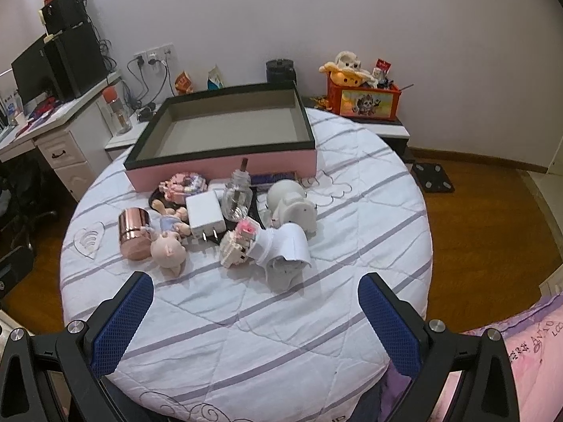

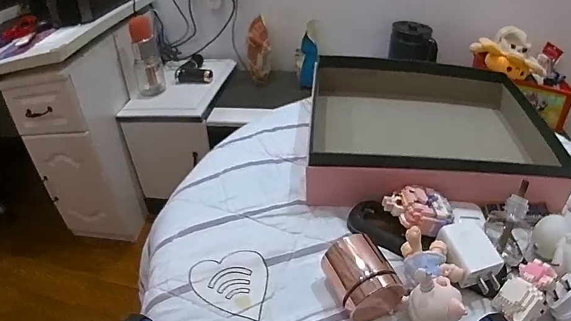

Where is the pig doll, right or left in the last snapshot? Right.
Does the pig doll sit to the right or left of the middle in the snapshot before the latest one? Left.
